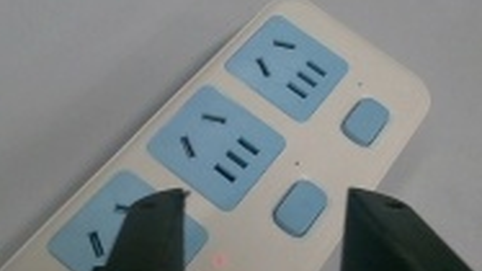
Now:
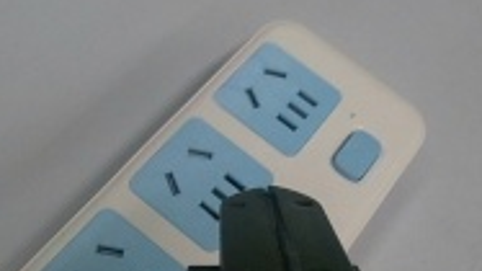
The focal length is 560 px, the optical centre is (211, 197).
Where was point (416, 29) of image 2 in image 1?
[415, 11]
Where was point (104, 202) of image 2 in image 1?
[121, 164]
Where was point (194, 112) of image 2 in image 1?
[206, 80]
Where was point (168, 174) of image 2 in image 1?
[183, 137]
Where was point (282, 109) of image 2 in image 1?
[292, 78]
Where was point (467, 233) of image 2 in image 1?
[471, 203]
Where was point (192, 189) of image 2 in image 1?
[206, 152]
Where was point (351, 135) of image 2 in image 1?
[360, 103]
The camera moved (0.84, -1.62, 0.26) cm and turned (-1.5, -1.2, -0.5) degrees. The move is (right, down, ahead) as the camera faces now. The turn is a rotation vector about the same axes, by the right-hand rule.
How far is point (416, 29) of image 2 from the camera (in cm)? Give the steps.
Match in image 1: (415, 11)
Lens distortion: small
Corrected for the turn = (415, 11) rotated by (1.5, 1.2, 0.5) degrees = (432, -5)
Disparity in y = -5 - 29 = -34 px
Pixels from centre = -5 - 197 = -202 px
Depth = (focal length * move down - pixels from centre * move ahead) / disparity = (560 * (-1.62) - (-202) * 0.26) / (-34) = (-907.2 - (-52.52)) / (-34) = -854.68 / (-34) = 25.1 cm
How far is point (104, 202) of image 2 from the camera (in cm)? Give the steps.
Match in image 1: (121, 164)
Lens distortion: small
Corrected for the turn = (121, 164) rotated by (1.5, 1.2, 0.5) degrees = (133, 149)
Disparity in y = 149 - 202 = -53 px
Pixels from centre = 149 - 197 = -48 px
Depth = (focal length * move down - pixels from centre * move ahead) / disparity = (560 * (-1.62) - (-48) * 0.26) / (-53) = (-907.2 - (-12.48)) / (-53) = -894.72 / (-53) = 16.9 cm
